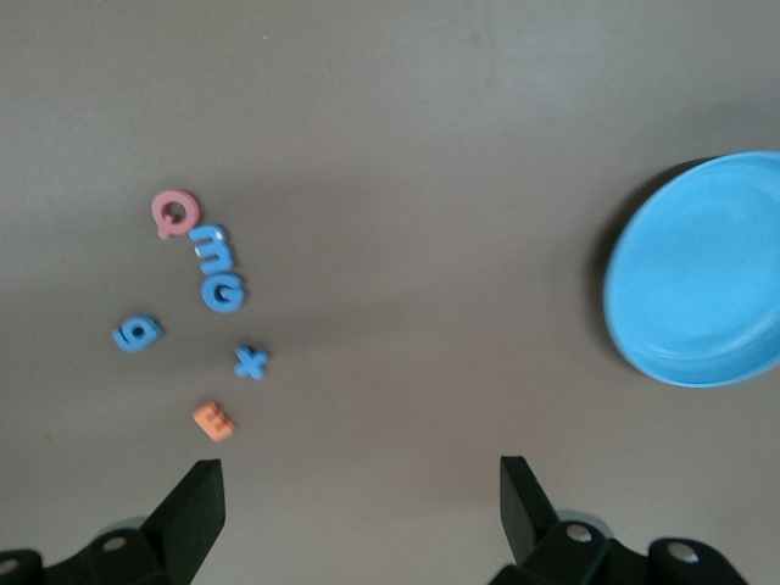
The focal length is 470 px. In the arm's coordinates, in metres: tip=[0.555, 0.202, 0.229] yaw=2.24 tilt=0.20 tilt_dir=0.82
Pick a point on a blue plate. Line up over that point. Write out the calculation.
Blue plate: at (691, 285)
Where the gripper would land: (367, 279)
Offset right in the image: about 0.276 m
Offset up in the image: about -0.013 m
Image right, in the arm's axes = (cos(yaw), sin(yaw)) = (cos(2.24), sin(2.24)) = (-0.620, 0.784)
Image up, in the arm's axes = (-sin(yaw), cos(yaw)) = (-0.784, -0.620)
Move = offset right * image right + offset up * image up = 0.276 * (-0.620, 0.784) + (-0.013) * (-0.784, -0.620) = (-0.161, 0.224) m
New position = tip + move = (0.555, 0.202) + (-0.161, 0.224) = (0.394, 0.426) m
Distance to move = sqrt((-0.161)^2 + 0.224^2) = 0.276 m
Lined up to begin with (within 0.02 m)? 0.276 >= 0.02, so no
